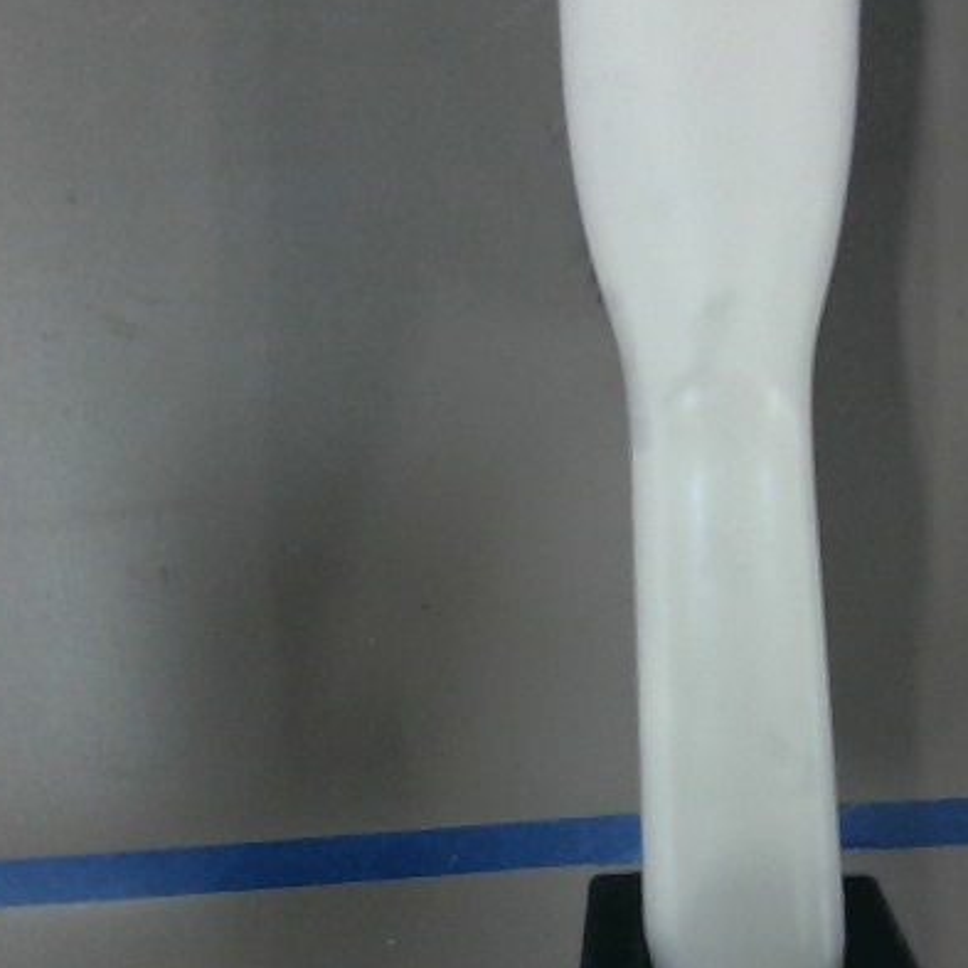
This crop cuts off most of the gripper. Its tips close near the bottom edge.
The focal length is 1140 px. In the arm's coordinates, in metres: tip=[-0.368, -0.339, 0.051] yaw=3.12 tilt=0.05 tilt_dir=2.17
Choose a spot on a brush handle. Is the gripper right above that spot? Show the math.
Brush handle: at (725, 442)
Going straight down, the gripper lands at: (733, 953)
Gap right in the image ≈ -0.001 m
Gap up in the image ≈ 0.072 m
Image right, in the arm's axes = (cos(yaw), sin(yaw)) = (cos(3.12), sin(3.12)) = (-1.000, 0.022)
Image up, in the arm's axes = (-sin(yaw), cos(yaw)) = (-0.022, -1.000)
Move = gap right × image right + gap up × image up = -0.001 × (-1.000, 0.022) + 0.072 × (-0.022, -1.000) = (-0.001, -0.072) m
New position = tip + move = (-0.368, -0.339) + (-0.001, -0.072) = (-0.369, -0.411) m
Length of the move = √((-0.001)² + (-0.072)²) = 0.072 m
Lined up (within 0.02 m)? 0.072 ≥ 0.02, so no
